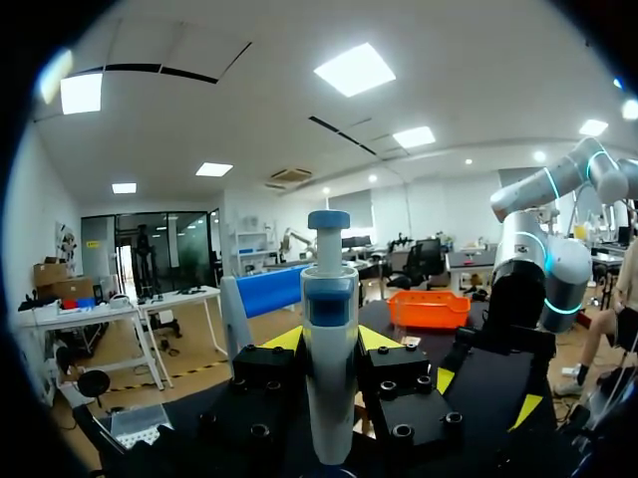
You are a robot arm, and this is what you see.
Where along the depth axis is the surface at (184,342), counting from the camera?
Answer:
The camera is 203.8 centimeters from the surface at (184,342).
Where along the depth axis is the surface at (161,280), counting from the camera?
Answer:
The camera is 415.3 centimeters from the surface at (161,280).
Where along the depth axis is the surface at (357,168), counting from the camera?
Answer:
The camera is 430.5 centimeters from the surface at (357,168).
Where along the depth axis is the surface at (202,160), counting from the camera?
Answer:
The camera is 290.9 centimeters from the surface at (202,160).
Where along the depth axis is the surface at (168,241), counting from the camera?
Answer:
The camera is 442.9 centimeters from the surface at (168,241).
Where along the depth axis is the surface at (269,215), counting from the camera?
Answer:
The camera is 548.5 centimeters from the surface at (269,215).
